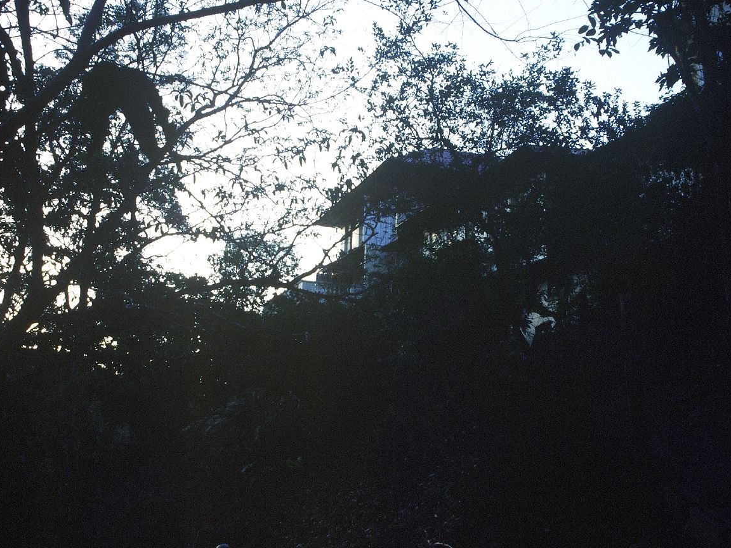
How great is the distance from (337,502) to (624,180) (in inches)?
278

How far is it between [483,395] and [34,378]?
6.32m

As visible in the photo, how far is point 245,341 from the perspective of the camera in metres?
15.3

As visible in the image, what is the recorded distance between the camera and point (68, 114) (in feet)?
29.2

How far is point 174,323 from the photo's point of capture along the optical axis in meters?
10.8

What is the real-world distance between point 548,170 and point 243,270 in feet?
19.1

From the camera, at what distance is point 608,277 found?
26.1 ft

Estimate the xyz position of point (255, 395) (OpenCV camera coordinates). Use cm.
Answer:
(-257, 285, 1399)

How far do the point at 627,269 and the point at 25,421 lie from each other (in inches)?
296

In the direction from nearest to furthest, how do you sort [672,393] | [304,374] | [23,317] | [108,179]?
1. [672,393]
2. [23,317]
3. [108,179]
4. [304,374]

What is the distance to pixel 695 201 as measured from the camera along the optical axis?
7447mm

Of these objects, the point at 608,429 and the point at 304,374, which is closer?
the point at 608,429

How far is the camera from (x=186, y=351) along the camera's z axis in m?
15.7

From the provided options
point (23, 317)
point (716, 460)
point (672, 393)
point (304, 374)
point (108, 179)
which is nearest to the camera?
point (716, 460)

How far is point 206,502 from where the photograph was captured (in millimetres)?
11345

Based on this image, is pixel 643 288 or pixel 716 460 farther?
pixel 643 288

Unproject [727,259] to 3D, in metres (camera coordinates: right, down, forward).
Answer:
(3.86, -0.16, 6.27)

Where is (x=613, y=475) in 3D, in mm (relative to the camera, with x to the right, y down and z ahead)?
(2819, 2291, 6709)

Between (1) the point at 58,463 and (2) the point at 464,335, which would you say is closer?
(1) the point at 58,463

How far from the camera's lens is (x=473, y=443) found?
9.43 meters

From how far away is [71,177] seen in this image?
9.68 metres

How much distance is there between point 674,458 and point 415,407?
18.4 feet

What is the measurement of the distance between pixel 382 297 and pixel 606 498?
17.5 ft
